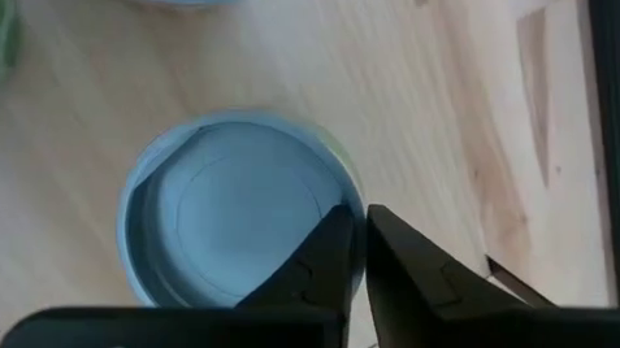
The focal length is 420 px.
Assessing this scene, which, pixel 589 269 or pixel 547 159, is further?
pixel 589 269

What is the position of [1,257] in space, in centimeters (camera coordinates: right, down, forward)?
(-9.2, 2.5, 12.8)

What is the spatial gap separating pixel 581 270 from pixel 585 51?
147 millimetres

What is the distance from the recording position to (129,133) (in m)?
0.13

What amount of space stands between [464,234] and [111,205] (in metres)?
0.14

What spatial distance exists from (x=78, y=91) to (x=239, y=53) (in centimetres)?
4.7

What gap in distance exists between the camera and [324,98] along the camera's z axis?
0.463 feet

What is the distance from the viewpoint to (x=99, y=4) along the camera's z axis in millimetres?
113

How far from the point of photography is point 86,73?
0.387 feet

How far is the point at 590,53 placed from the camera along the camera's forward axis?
0.751 ft

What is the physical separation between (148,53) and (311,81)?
50mm

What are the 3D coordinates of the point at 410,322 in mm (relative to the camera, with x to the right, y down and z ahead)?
(16, 23, 66)

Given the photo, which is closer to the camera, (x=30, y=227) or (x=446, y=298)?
(x=446, y=298)

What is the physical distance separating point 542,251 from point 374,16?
20.0 centimetres

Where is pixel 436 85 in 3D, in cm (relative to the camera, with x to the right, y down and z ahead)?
(4.7, -3.3, 15.3)

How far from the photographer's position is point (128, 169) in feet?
0.43

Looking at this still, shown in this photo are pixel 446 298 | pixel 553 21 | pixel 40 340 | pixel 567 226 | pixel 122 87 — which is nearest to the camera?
pixel 40 340

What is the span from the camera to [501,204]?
0.764ft

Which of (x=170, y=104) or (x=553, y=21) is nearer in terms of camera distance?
(x=170, y=104)

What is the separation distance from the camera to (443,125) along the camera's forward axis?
15.9 cm

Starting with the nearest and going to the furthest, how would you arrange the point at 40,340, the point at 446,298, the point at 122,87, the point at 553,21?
the point at 40,340
the point at 446,298
the point at 122,87
the point at 553,21

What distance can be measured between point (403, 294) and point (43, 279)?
0.388 ft

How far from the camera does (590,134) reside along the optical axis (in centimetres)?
24.8
